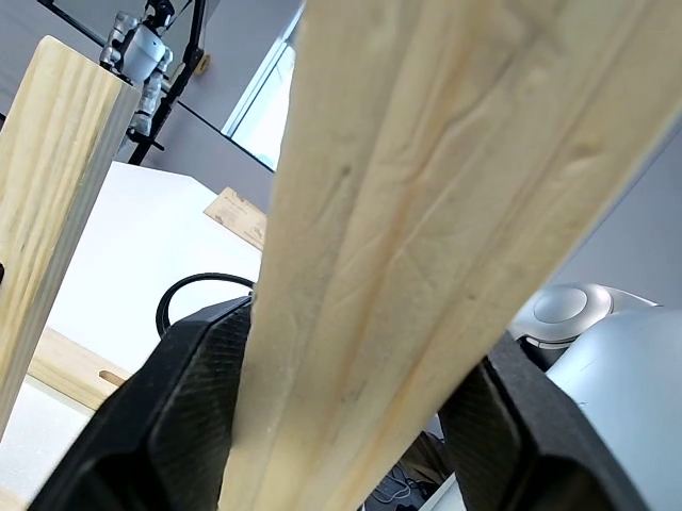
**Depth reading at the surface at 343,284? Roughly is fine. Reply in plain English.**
In camera coordinates, the surface at 343,284 has a depth of 53mm.

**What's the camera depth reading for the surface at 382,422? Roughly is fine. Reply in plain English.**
From the lens, the surface at 382,422 is about 67mm away.

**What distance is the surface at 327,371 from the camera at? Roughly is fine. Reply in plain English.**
The depth of the surface at 327,371 is 60mm.

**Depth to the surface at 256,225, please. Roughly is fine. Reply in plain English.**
Along the camera's viewing axis, the surface at 256,225 is 1062mm out.

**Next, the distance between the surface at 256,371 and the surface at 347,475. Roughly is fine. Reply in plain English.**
The segment joining the surface at 256,371 and the surface at 347,475 has a length of 35mm.

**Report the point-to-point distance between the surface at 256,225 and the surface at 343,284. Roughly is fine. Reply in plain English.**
The distance of the surface at 256,225 from the surface at 343,284 is about 1062mm.

